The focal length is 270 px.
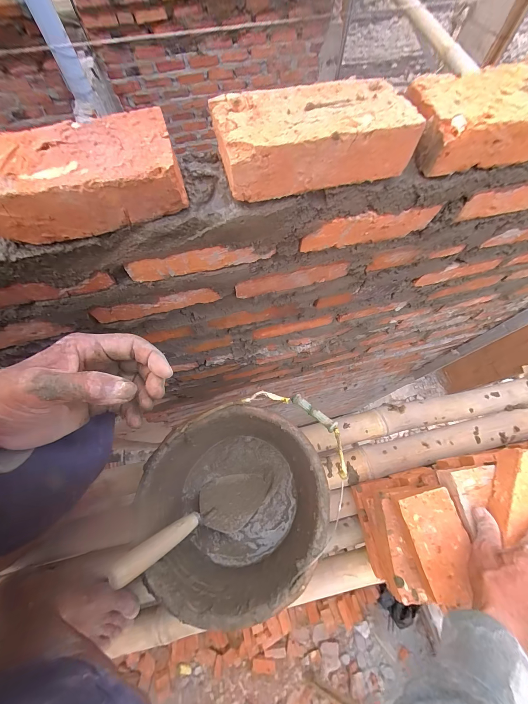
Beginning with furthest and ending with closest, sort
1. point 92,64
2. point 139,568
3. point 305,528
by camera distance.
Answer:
point 305,528
point 139,568
point 92,64

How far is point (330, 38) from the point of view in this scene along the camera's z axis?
1926mm

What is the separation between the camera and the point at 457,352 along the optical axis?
109.5 cm

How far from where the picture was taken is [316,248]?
0.31 metres

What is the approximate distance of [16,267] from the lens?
235 mm

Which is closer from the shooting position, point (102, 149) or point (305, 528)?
point (102, 149)

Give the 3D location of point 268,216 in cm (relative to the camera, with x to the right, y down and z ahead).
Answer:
(0.4, -12.4, 25.1)

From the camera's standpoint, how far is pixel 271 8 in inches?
60.52

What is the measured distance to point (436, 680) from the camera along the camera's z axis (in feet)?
0.85

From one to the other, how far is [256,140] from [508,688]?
51.8 cm

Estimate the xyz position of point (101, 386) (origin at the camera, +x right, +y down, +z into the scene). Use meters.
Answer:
(-0.122, 0.026, 0.205)

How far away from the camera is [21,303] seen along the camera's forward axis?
0.28 m

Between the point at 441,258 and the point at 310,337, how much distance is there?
26.1 cm

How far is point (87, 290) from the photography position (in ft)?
0.94

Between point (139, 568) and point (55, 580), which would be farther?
point (55, 580)

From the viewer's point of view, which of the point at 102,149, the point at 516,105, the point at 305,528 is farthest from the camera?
the point at 305,528

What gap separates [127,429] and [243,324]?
30.71 inches

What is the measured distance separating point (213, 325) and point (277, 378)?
41.8 cm

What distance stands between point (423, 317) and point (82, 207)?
67.6cm

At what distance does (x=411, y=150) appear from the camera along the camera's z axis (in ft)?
0.74

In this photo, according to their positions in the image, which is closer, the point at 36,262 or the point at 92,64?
the point at 92,64

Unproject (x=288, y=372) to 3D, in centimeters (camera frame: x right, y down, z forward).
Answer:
(6.8, 5.6, 76.2)

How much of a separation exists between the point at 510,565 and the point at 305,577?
239 millimetres
